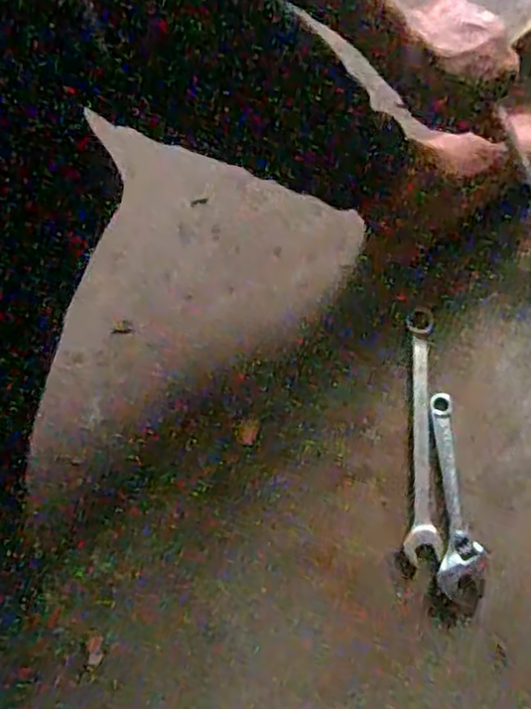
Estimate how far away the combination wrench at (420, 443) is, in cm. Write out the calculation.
Edges: (419, 307), (419, 567)
Physical size across the view ≈ 20.1 cm
Size in pixels = 567 − 307 = 260 px
Focal length ≈ 690 px
Distance = focal length × physical size ÷ size in pixels = 690 × 20.1 ÷ 260 = 53.3 cm
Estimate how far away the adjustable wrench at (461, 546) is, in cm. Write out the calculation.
Edges: (451, 397), (459, 614)
Physical size across the view ≈ 16.2 cm
Size in pixels = √((459 − 451)² + (614 − 397)²) = 217 px
Distance = focal length × physical size ÷ size in pixels = 690 × 16.2 ÷ 217 = 51.5 cm
